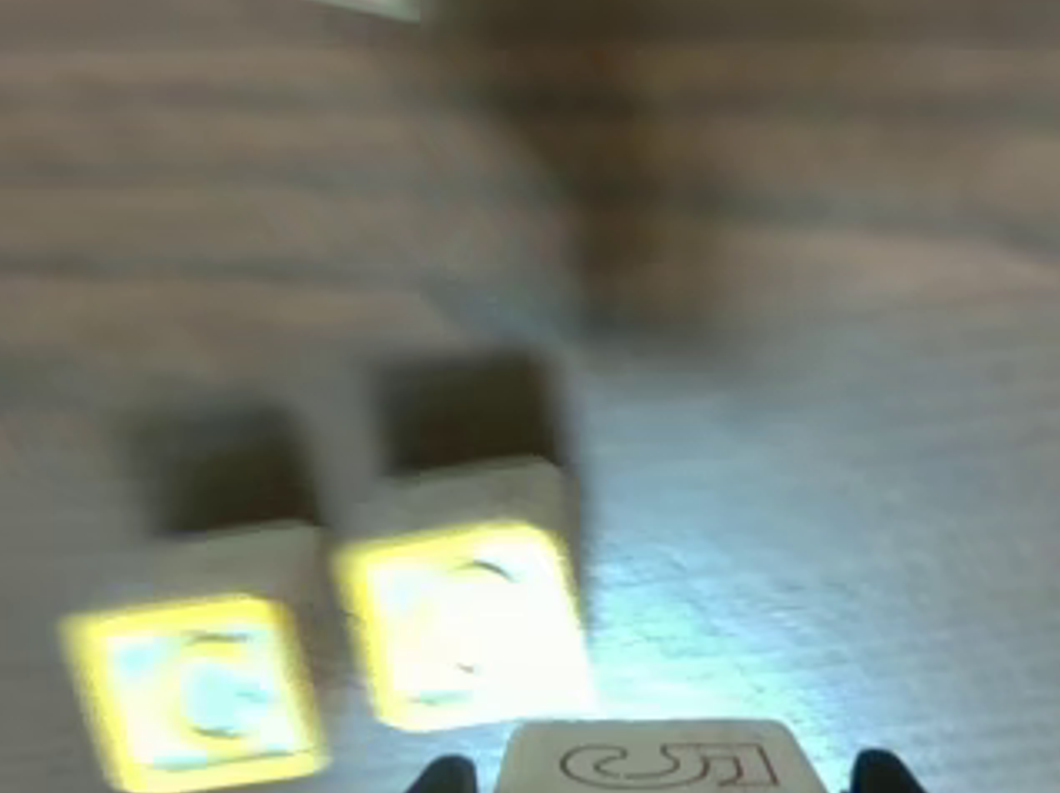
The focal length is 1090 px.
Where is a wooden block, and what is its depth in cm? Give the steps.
Location: (458, 574)
Opposite edges: (348, 609), (573, 584)
Span in pixels = √((573 − 348)² + (609 − 584)²) = 226 px
Real span ≈ 3.3 cm
Distance from the camera = focal length × real span / span in pixels = 1090 × 3.3 / 226 = 15.9 cm
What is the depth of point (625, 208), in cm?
17.1
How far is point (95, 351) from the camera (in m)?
0.17
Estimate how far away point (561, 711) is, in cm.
16.2
